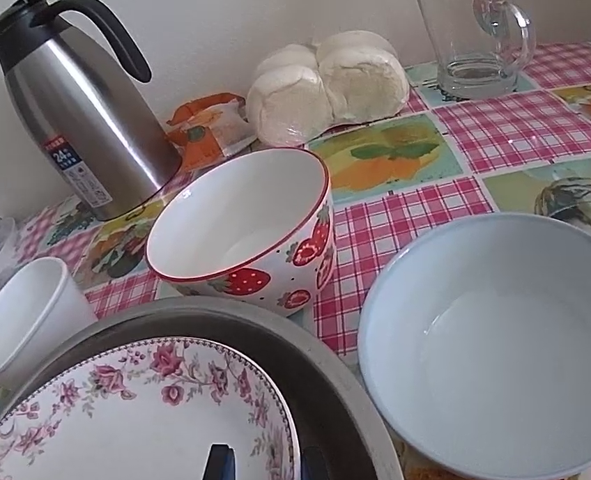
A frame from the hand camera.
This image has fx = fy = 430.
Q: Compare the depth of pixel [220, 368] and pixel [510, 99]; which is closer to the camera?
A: Pixel [220, 368]
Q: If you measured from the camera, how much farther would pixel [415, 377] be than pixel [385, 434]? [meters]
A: Approx. 0.04 meters
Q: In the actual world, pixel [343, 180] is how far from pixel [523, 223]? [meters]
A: Approx. 0.18 meters
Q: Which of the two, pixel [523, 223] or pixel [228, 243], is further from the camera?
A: Pixel [228, 243]
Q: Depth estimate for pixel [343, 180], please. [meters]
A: Approx. 0.33 meters
